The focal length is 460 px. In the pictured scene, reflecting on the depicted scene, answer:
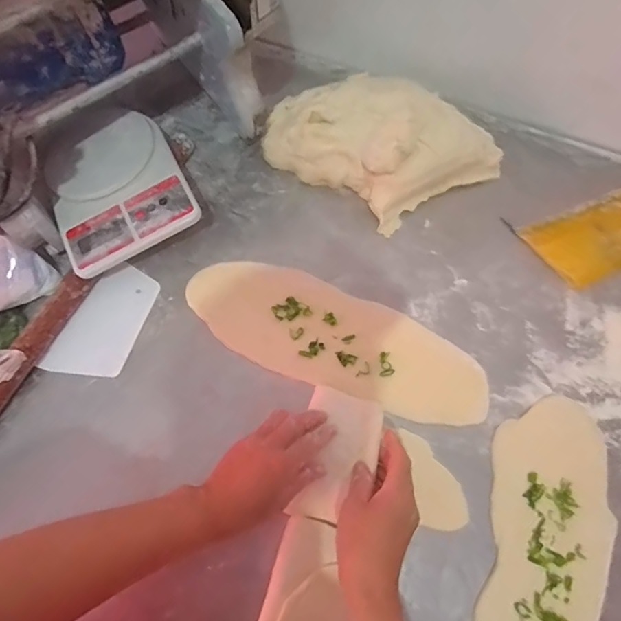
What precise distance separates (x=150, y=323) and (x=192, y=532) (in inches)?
9.87

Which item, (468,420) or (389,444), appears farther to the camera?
(468,420)

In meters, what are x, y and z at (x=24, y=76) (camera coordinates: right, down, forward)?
(-0.297, -0.243, 0.472)

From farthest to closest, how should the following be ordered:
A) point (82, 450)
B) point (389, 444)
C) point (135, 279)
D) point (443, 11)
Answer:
point (443, 11) > point (135, 279) > point (82, 450) > point (389, 444)

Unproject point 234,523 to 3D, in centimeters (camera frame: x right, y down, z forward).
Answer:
(-6.6, 18.5, 39.6)

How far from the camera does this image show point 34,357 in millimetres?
507

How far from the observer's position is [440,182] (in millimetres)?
580

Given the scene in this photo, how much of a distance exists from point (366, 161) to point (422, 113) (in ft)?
0.281

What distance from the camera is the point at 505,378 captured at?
0.529 m

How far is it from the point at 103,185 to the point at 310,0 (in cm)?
38.5

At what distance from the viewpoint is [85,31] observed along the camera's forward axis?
0.466m

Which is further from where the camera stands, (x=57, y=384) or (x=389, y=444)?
(x=57, y=384)

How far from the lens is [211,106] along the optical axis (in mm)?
635

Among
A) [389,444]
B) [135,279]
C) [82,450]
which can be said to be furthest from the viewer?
[135,279]

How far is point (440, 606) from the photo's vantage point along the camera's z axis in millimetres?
455

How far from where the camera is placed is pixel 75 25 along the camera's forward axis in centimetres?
45.8

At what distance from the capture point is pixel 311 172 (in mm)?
580

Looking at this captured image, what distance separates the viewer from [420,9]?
24.19 inches

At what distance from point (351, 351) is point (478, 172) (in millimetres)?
293

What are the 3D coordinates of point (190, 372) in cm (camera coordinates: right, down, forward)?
(-13.7, 7.1, 52.1)

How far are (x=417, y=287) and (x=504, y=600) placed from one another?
1.118 ft

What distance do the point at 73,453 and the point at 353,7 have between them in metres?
0.673

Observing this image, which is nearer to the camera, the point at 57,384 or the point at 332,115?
the point at 57,384
